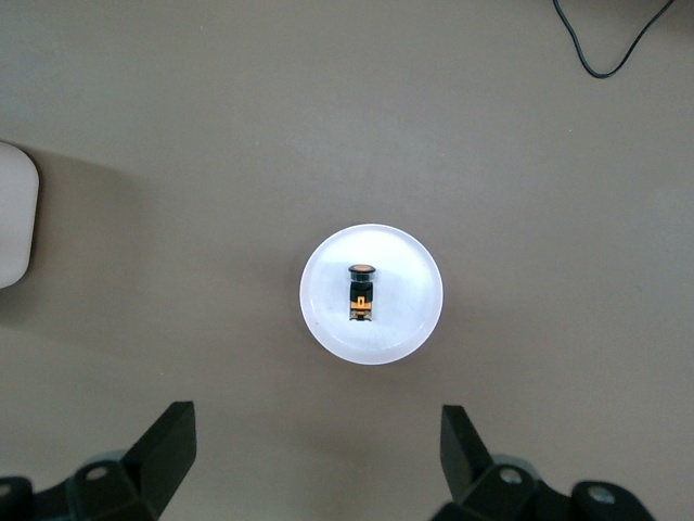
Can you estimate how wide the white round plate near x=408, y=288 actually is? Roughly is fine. roughly 184 millimetres
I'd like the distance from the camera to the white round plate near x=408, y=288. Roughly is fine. roughly 553 millimetres
